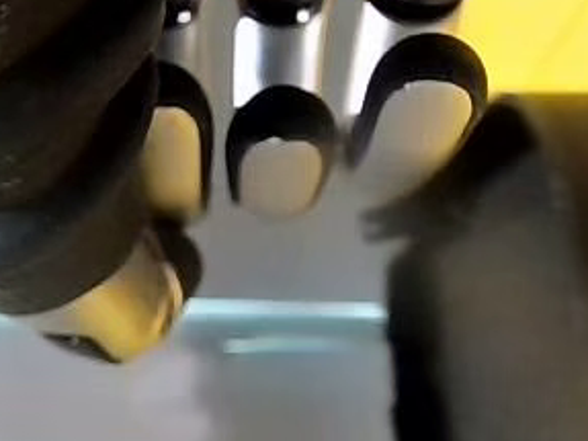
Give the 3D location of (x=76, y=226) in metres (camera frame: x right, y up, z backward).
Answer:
(-0.027, -0.001, -0.074)

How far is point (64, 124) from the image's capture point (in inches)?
2.40

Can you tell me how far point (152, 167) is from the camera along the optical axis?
0.366 ft

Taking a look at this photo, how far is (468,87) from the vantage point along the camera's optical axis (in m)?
0.119

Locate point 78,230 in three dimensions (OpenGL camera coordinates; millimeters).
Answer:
(-27, -1, -74)

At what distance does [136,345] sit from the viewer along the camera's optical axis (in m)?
0.115

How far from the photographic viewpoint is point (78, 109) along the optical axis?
2.43 inches

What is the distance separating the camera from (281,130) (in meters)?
0.123

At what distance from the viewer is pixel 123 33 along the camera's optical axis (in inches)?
2.55

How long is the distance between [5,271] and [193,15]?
0.058 m

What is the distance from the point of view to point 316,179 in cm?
13.0

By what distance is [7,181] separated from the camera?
0.062m

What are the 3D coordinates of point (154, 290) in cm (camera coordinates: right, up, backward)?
(-2.5, -1.2, -10.8)
